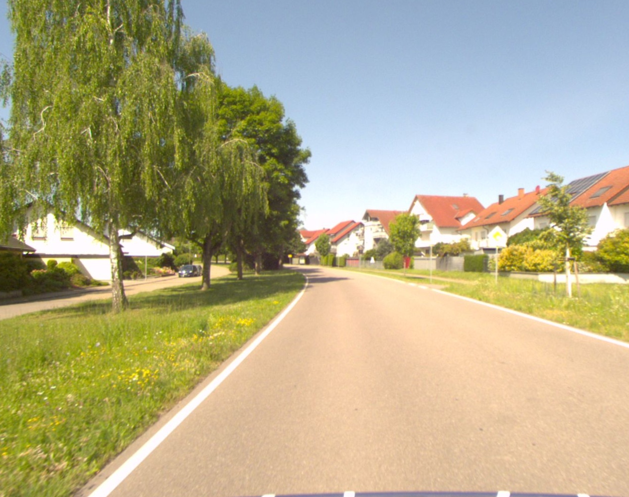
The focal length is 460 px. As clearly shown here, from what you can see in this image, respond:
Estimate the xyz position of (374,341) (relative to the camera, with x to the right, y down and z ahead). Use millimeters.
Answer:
(1269, 1892, 9119)

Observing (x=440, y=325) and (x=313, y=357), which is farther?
(x=440, y=325)

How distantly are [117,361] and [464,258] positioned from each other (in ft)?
126

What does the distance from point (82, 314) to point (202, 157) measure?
8.05 meters

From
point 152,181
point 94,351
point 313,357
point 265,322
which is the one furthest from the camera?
point 152,181

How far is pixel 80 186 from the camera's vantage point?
1521cm

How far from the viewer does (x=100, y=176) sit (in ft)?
53.6

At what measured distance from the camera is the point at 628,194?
120ft

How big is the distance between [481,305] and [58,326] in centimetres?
1410

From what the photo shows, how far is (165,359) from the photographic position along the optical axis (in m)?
7.89

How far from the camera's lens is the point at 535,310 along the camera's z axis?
1230 cm

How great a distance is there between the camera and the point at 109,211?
56.2ft

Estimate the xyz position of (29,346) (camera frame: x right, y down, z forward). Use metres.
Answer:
(-4.14, 1.44, 7.02)

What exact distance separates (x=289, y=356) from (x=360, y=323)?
397 cm

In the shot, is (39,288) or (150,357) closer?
(150,357)

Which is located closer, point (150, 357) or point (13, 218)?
point (150, 357)

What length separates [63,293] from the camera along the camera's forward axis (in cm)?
3331

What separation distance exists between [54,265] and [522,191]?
5409 centimetres

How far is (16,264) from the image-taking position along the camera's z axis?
3123 cm

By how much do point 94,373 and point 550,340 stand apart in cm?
789

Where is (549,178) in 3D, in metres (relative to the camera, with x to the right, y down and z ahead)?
(8.28, -2.44, 15.39)

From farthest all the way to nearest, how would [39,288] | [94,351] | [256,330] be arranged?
[39,288], [256,330], [94,351]

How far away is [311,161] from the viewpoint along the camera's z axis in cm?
3079
